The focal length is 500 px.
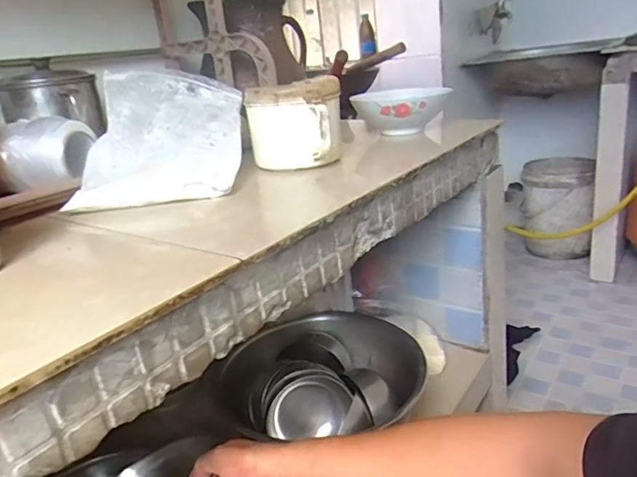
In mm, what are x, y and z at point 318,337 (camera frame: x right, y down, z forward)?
(1, 146, 738)

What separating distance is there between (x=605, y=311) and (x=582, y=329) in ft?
0.446

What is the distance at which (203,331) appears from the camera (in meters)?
0.349

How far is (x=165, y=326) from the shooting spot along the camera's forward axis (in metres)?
0.322

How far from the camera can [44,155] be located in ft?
1.752

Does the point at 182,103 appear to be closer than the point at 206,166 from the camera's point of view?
No

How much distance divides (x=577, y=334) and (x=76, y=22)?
153.8 cm

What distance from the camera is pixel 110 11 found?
792 millimetres

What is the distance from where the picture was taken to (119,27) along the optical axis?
0.807 meters

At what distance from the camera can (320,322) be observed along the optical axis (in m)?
0.789

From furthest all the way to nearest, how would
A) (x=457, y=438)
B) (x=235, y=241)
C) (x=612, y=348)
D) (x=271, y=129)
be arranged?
1. (x=612, y=348)
2. (x=271, y=129)
3. (x=235, y=241)
4. (x=457, y=438)

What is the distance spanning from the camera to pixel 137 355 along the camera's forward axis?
308mm

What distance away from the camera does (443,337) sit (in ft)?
2.980

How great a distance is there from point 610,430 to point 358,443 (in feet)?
0.648

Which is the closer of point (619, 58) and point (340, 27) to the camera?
point (619, 58)

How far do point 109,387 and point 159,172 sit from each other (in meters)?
0.298

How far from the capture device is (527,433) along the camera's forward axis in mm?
374

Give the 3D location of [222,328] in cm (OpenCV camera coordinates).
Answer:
(-6.9, 6.5, 36.3)

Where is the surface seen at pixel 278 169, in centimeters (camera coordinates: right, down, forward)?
(-4.8, -8.4, 60.7)

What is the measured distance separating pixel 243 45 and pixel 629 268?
174.7cm

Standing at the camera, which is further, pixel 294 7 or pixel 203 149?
pixel 294 7

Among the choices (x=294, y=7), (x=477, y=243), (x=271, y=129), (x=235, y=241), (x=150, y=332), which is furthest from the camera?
(x=294, y=7)

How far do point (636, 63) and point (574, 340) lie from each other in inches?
34.18
